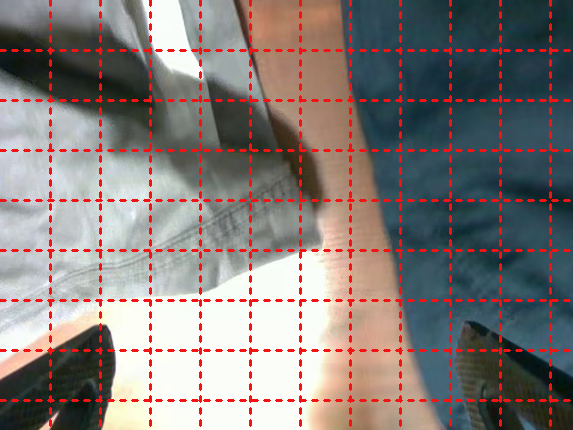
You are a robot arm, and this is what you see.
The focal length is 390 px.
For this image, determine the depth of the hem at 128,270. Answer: 235 mm
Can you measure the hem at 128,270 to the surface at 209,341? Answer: 79 mm
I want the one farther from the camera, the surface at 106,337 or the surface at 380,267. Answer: The surface at 380,267
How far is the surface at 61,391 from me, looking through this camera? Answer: 73 mm
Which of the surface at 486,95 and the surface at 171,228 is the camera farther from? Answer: The surface at 171,228
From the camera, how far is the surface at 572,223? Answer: 211 mm
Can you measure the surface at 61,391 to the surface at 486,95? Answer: 206 mm
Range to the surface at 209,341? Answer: 272 mm
